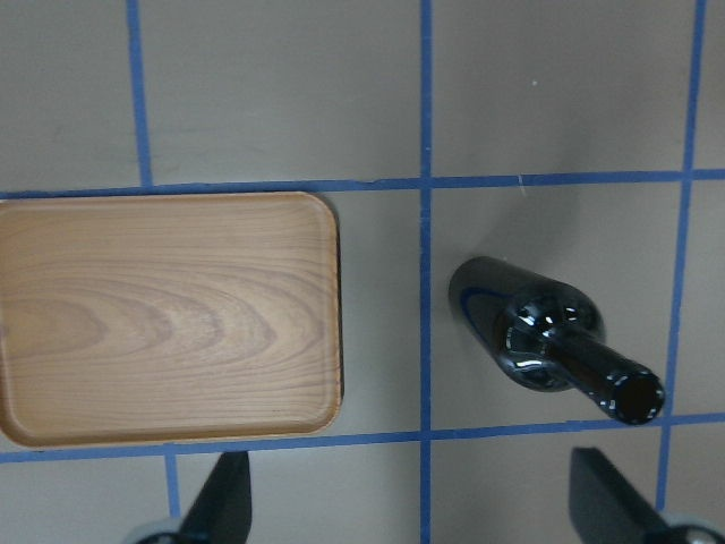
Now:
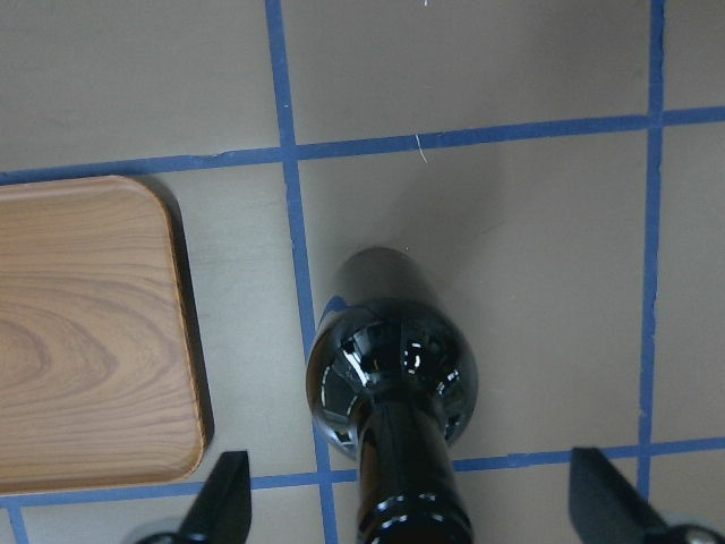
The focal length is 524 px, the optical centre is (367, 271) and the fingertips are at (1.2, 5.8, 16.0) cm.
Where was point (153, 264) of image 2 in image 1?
[315, 260]
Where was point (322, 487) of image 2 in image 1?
[422, 443]
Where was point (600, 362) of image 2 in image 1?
[639, 350]
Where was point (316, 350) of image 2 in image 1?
[499, 318]
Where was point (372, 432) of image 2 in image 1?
[568, 353]
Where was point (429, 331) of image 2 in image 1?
[576, 300]
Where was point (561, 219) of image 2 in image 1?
[617, 242]
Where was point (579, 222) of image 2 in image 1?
[629, 246]
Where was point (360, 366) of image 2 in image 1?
[535, 324]
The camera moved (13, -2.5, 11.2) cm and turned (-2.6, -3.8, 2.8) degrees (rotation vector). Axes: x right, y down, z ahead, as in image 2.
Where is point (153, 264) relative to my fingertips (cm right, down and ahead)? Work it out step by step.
In image 1: (315, 260)
Lens distortion: small
With the camera's turn undone = (315, 260) rotated by (2.6, 3.8, -2.8) degrees = (349, 238)
Disparity in x = 349 - 153 = 196 px
Pixels from centre = 349 - 367 = -18 px
Depth = (focal length * move right - pixels from centre * move ahead) / disparity = (524 * 13 - (-18) * 11.2) / 196 = (6812 - (-201.6)) / 196 = 7013.6 / 196 = 35.8 cm
Right of the camera = (x - centre x) * depth / focal length = (153 - 367) * 35.8 / 524 = -14.6 cm
Down from the camera = (y - centre y) * depth / focal length = (264 - 271) * 35.8 / 524 = -0.5 cm
From the fingertips = (right, down, depth) - fingertips = (-14.6, -0.5, 35.8) - (1.2, 5.8, 16.0) = (-15.8, -6.3, 19.8) cm
Is that point where the fingertips would close? no
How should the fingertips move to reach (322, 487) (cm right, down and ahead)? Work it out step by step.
In image 1: (422, 443)
Lens distortion: small
With the camera's turn undone = (422, 443) rotated by (2.6, 3.8, -2.8) degrees = (464, 415)
Disparity in x = 464 - 322 = 142 px
Pixels from centre = 464 - 367 = 97 px
Depth = (focal length * move right - pixels from centre * move ahead) / disparity = (524 * 13 - 97 * 11.2) / 142 = (6812 - 1086.4) / 142 = 5725.6 / 142 = 40.3 cm
Right of the camera = (x - centre x) * depth / focal length = (322 - 367) * 40.3 / 524 = -3.5 cm
Down from the camera = (y - centre y) * depth / focal length = (487 - 271) * 40.3 / 524 = 16.6 cm
From the fingertips = (right, down, depth) - fingertips = (-3.5, 16.6, 40.3) - (1.2, 5.8, 16.0) = (-4.7, 10.8, 24.3) cm
Is that point where the fingertips would close? no
